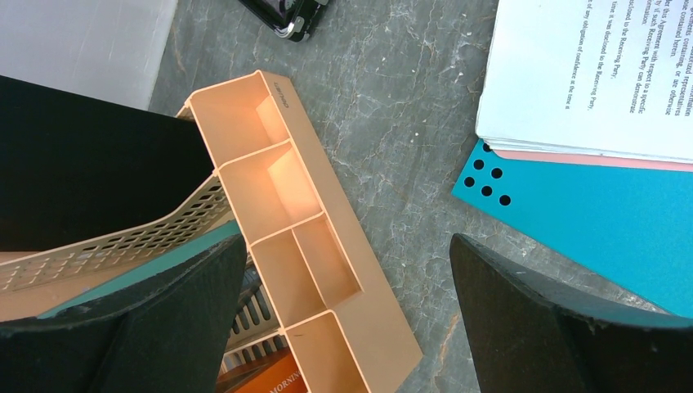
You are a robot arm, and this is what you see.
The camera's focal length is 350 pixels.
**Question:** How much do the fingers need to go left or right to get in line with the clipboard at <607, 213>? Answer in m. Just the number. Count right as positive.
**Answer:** +0.170

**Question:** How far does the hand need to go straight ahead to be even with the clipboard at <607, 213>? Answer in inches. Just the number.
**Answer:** 2.2

